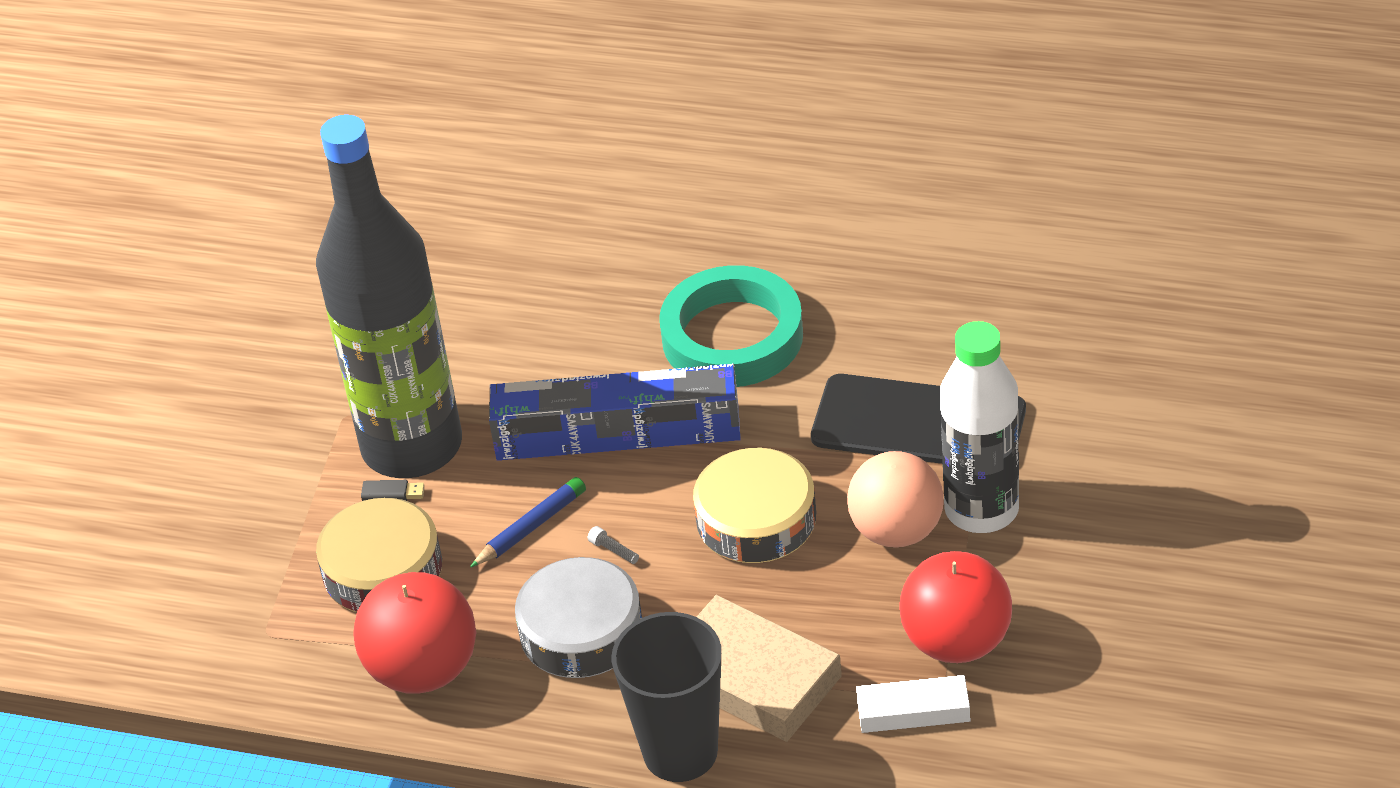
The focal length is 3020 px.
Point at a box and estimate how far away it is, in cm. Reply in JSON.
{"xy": [614, 412], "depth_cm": 216.9}
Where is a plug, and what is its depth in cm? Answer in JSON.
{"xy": [392, 489], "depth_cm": 217.7}
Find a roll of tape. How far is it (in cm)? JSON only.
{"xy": [727, 290], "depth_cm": 228.9}
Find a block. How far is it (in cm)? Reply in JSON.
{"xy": [913, 703], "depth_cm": 199.4}
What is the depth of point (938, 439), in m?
2.17
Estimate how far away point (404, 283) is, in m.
2.07
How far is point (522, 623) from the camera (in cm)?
204.7
